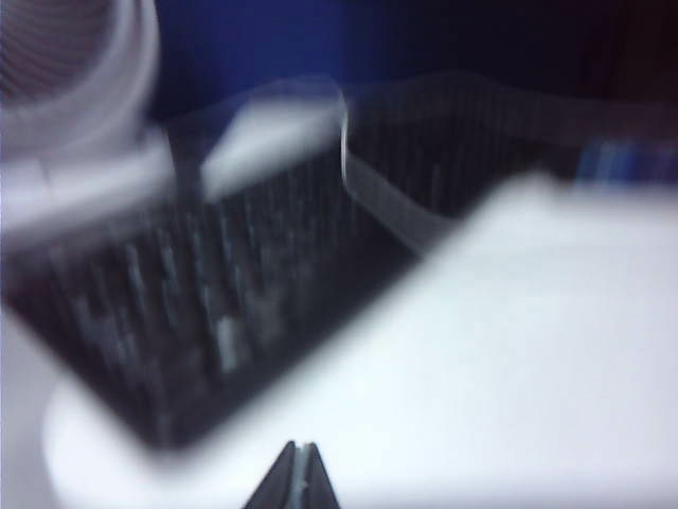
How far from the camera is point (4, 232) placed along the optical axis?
389mm

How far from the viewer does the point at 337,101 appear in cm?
60.1

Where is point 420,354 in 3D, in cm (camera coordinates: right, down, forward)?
(4.0, 5.5, 26.5)

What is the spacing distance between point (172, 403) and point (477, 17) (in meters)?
0.477

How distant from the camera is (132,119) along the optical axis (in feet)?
1.436

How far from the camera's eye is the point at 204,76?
1.895ft

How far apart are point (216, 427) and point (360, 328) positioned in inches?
3.90

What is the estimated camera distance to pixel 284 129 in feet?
1.884

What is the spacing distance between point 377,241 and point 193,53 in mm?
389

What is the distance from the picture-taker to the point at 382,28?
1.758 ft

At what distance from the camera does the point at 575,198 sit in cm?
42.8

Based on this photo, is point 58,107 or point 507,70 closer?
point 58,107

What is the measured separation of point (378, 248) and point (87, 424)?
0.186 metres

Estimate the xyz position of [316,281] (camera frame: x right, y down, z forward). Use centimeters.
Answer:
(-1.8, 1.5, 27.8)

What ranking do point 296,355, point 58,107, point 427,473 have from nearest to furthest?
1. point 427,473
2. point 296,355
3. point 58,107

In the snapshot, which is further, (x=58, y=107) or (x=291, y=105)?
(x=291, y=105)

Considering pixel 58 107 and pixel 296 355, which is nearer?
pixel 296 355

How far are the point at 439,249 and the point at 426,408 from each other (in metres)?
0.150

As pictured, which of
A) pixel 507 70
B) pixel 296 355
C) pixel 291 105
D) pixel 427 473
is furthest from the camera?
pixel 291 105

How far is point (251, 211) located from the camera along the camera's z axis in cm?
34.0

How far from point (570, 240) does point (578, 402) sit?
16.8 centimetres

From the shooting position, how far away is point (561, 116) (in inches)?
21.45

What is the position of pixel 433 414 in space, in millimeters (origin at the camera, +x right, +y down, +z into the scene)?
(41, 76, 232)
